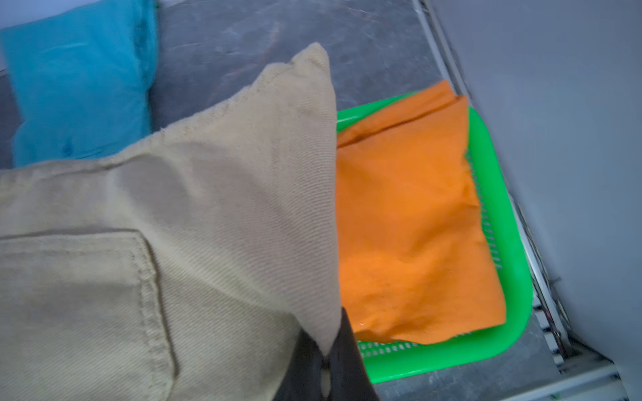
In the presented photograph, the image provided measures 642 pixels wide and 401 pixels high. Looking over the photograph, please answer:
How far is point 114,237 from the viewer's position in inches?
4.36

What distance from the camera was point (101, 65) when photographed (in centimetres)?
36.1

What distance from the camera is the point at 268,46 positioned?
38.1 centimetres

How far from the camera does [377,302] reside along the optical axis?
247 millimetres

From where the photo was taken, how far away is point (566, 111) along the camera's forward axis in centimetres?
26.5

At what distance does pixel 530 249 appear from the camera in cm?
36.9

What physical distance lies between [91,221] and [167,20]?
1.439 ft

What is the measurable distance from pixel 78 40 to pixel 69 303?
1.586ft

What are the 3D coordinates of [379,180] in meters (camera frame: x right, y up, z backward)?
(0.066, 0.017, -0.253)

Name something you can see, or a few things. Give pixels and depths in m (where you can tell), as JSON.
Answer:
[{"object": "orange pants", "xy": [410, 226], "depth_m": 0.248}, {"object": "basket", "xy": [518, 287], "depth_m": 0.233}, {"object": "khaki pants", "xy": [174, 226]}]

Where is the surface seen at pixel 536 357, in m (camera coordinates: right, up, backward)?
(0.300, -0.208, -0.311)

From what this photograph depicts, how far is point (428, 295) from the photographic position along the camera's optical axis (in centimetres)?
24.1

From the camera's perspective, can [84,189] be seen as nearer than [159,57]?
Yes

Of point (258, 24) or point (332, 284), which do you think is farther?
point (258, 24)

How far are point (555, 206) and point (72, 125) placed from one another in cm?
73.5

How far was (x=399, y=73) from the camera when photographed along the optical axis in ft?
1.186

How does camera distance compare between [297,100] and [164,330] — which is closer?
[164,330]

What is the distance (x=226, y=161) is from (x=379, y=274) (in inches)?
7.67
